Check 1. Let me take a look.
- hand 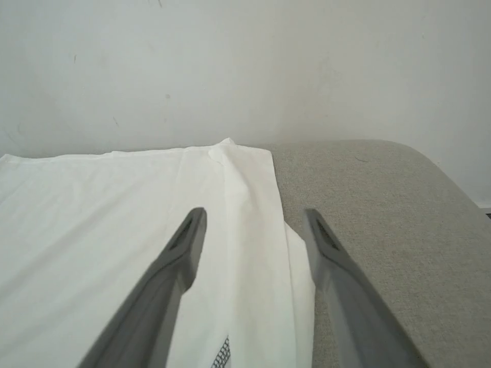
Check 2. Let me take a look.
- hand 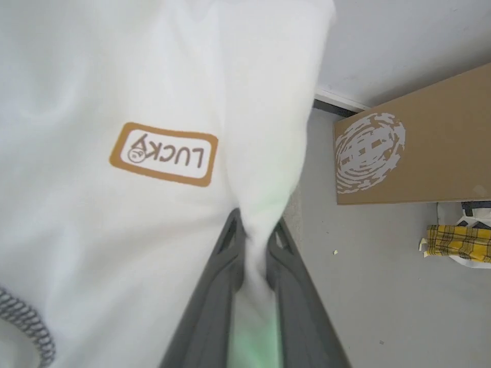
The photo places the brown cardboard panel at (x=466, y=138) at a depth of 45 centimetres.
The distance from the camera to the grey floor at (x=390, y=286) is 77 centimetres.
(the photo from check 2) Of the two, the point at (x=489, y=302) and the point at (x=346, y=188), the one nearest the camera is the point at (x=346, y=188).
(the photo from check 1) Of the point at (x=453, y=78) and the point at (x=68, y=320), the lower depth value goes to the point at (x=68, y=320).
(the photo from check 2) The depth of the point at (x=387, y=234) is 79 centimetres.
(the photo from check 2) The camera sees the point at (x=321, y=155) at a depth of 71 centimetres.
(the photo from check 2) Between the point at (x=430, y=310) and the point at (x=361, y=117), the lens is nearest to the point at (x=361, y=117).
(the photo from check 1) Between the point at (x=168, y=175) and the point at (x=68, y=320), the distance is 19 centimetres.
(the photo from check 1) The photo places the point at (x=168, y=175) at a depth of 33 centimetres.
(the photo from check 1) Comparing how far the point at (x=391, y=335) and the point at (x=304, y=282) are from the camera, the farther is the point at (x=304, y=282).
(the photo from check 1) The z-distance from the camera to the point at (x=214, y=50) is 44 centimetres.
